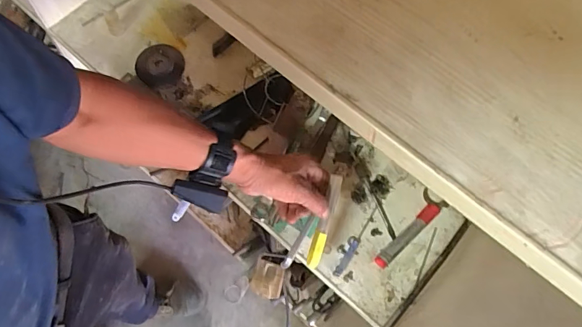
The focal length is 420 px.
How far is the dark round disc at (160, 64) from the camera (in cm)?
78.8
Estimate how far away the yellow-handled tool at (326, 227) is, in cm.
58.6
